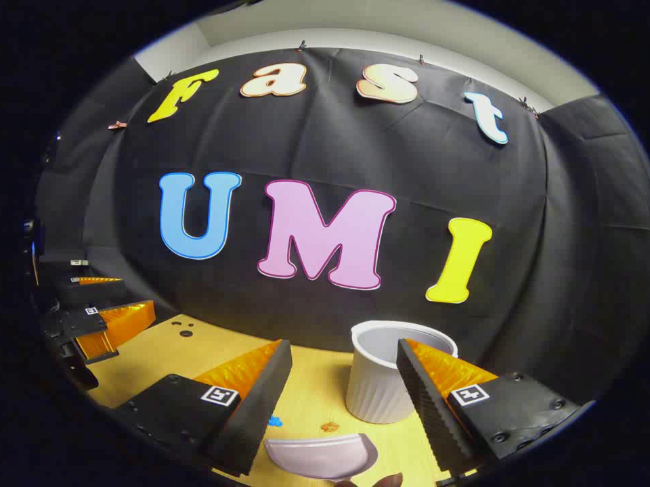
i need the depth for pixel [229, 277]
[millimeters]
Estimated at 619 mm.
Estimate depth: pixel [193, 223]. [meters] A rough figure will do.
Roughly 0.59 m from the viewpoint.
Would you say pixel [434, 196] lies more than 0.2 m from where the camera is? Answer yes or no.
Yes.
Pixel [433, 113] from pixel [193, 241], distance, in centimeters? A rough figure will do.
I'd say 87 cm.
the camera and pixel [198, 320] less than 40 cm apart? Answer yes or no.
No.
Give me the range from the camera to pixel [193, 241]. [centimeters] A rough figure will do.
Depth: 59 cm.
